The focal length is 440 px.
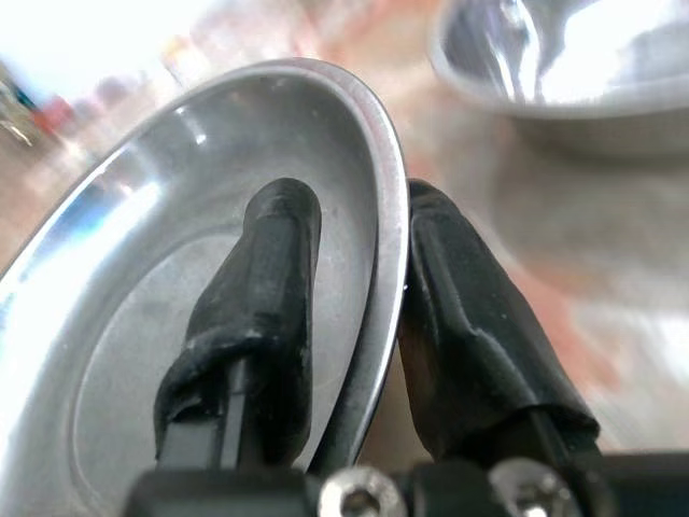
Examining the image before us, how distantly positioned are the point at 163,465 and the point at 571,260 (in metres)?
0.101

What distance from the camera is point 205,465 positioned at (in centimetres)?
6.3

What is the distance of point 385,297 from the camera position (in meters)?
0.067

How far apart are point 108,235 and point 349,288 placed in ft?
0.434

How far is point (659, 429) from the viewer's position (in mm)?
81

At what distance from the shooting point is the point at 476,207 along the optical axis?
0.136 m

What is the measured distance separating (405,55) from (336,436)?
22.2 cm

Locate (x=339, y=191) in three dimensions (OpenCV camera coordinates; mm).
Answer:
(-1, -20, 140)

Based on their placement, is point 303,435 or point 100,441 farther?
point 100,441

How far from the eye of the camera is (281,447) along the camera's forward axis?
65 millimetres

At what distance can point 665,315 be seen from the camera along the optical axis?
9.1 centimetres

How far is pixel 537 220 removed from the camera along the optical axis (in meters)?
0.122

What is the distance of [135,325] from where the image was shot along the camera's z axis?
0.580 ft

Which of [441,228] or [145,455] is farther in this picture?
[145,455]

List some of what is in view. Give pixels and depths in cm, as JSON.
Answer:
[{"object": "plate", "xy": [141, 269], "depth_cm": 19.2}]

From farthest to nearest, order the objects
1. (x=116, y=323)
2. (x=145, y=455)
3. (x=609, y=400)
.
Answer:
1. (x=116, y=323)
2. (x=145, y=455)
3. (x=609, y=400)

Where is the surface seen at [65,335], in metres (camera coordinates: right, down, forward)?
(-0.119, 0.036, 0.183)

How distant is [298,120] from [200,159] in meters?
0.059
